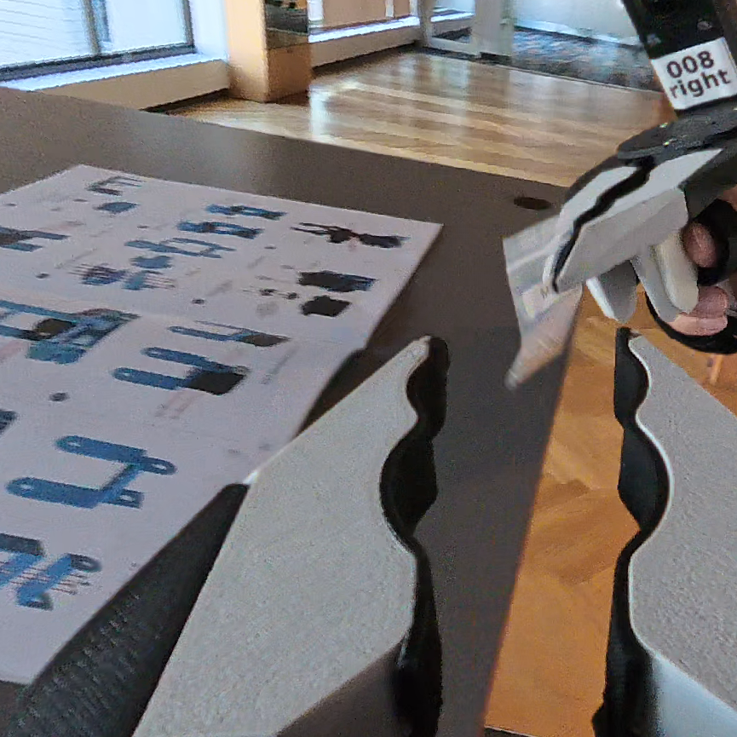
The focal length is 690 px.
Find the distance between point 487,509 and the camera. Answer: Point 487,509 sits about 26.5 cm away.
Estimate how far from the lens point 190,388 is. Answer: Maybe 32.3 cm.
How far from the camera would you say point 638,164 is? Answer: Around 31.3 cm.
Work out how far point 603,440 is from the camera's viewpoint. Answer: Approximately 222.5 cm.
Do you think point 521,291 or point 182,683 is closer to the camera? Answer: Point 182,683, I think.
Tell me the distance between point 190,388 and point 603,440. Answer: Roughly 211.8 cm in a straight line.
